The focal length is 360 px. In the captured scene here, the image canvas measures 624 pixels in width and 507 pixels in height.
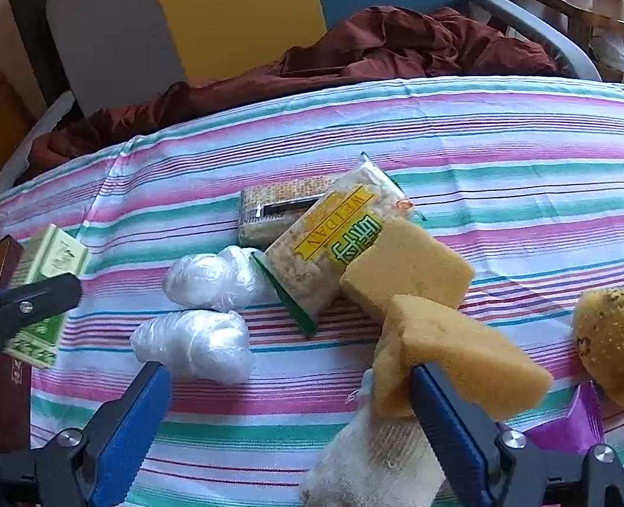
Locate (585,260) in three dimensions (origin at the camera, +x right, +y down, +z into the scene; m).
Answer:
(0.194, 0.003, 0.196)

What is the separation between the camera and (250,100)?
15.54 inches

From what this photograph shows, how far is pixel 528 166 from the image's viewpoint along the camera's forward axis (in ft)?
0.838

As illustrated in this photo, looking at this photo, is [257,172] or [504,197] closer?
[504,197]

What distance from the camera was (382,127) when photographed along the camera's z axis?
0.314 meters

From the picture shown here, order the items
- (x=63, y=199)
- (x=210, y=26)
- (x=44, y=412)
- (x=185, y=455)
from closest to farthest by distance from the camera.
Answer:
(x=185, y=455) < (x=44, y=412) < (x=63, y=199) < (x=210, y=26)

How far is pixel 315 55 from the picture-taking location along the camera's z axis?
472 mm

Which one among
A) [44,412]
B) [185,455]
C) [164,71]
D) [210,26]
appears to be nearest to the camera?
[185,455]

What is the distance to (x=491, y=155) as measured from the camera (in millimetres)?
269

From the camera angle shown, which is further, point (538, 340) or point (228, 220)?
point (228, 220)

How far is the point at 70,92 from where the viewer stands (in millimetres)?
813

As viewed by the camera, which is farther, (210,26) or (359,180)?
(210,26)

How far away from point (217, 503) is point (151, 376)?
10.8 cm

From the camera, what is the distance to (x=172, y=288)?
0.661 feet

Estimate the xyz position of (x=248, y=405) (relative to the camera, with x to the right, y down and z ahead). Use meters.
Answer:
(-0.035, 0.086, 0.186)

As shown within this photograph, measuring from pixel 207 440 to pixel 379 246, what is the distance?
0.485 feet

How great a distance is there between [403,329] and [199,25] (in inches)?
35.00

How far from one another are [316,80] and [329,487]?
40.0 cm

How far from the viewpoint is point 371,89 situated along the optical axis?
35.8cm

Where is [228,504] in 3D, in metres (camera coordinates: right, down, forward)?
(-0.042, 0.133, 0.150)

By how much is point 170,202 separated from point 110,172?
0.136m

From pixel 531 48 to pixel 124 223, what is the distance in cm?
62.2

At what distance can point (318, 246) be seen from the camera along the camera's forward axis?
208 millimetres
